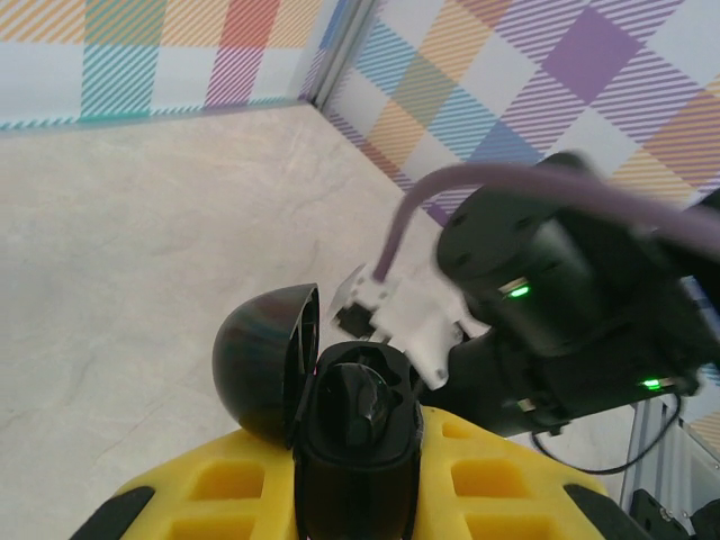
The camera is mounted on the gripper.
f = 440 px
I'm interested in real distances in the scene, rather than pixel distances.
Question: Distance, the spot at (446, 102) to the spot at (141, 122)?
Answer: 45.8cm

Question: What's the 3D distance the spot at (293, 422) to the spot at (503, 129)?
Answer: 69.9cm

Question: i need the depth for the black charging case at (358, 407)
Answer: 6.8cm

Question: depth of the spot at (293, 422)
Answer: 7.2cm

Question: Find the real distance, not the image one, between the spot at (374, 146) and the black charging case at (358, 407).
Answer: 79.6cm

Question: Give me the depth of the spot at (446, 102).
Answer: 71.7cm

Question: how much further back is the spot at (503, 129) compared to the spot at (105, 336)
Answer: 32.9cm

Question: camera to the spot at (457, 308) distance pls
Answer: 59.3cm

